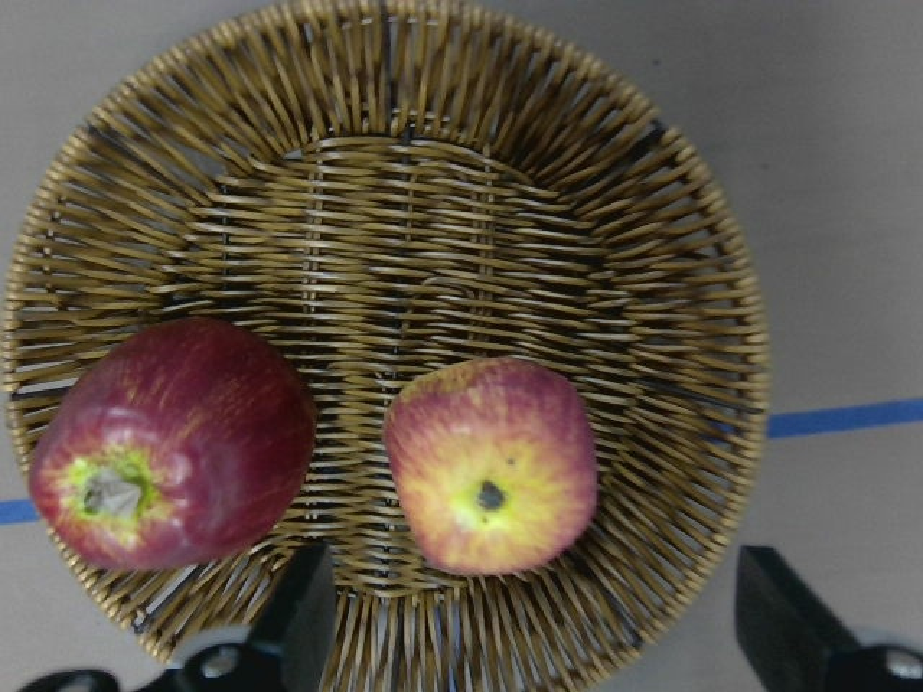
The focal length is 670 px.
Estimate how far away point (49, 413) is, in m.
0.228
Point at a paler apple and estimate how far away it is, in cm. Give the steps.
Position in the image: (488, 436)
Edges: (468, 360), (522, 569)
Size in pixels = √((522 − 468)² + (569 − 360)²) = 216 px
Real size ≈ 6.6 cm
Distance = focal length × real size ÷ size in pixels = 670 × 6.6 ÷ 216 = 20.5 cm
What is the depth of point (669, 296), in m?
0.238
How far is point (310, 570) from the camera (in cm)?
13.4
